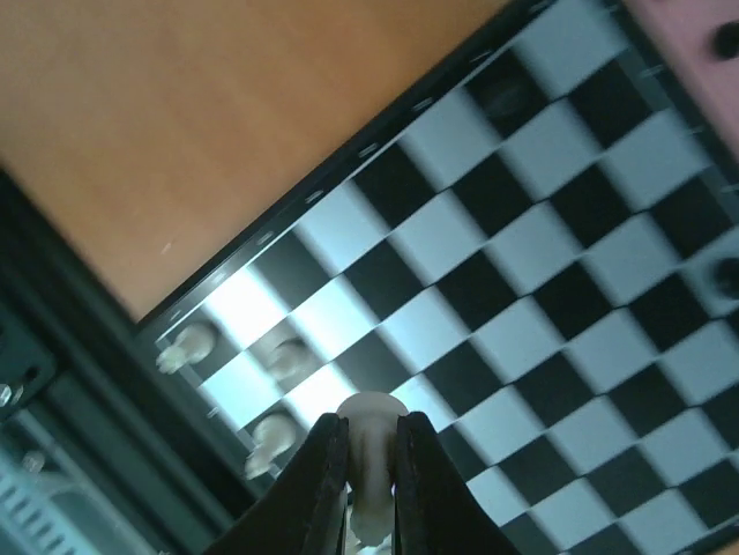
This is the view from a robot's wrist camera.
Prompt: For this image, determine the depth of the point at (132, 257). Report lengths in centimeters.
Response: It's roughly 24.4 cm from the lens.

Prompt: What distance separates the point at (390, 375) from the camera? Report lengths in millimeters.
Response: About 227 mm from the camera.

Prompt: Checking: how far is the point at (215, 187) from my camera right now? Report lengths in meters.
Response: Looks like 0.233 m.

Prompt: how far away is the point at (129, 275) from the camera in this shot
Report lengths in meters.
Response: Approximately 0.246 m.

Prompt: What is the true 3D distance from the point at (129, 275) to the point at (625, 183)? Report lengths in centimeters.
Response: Close to 25.3 cm.

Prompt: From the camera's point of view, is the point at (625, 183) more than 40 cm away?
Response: No

